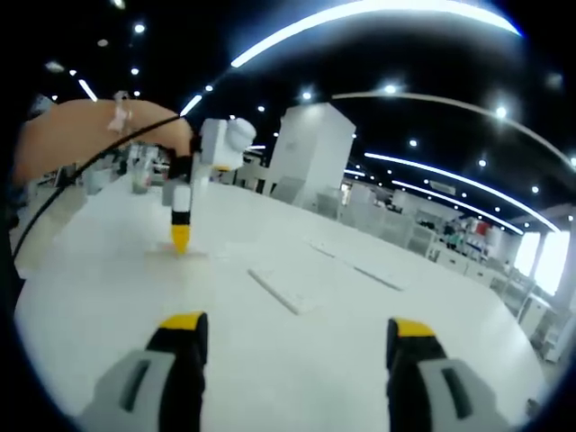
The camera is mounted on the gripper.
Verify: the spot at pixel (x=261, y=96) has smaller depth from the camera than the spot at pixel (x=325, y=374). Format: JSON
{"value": false}
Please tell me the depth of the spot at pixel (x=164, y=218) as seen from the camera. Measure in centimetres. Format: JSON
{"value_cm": 33.5}
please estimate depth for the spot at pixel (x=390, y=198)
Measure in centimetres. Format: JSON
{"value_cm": 503.8}
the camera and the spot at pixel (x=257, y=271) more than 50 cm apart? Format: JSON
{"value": false}
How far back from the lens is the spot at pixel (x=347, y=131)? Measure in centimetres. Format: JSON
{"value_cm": 327.4}
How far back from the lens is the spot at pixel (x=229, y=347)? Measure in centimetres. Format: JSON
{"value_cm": 11.5}
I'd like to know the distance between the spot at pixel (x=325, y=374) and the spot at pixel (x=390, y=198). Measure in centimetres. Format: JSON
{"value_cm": 574.8}
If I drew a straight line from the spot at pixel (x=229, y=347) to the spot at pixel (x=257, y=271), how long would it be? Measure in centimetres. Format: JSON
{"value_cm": 14.2}
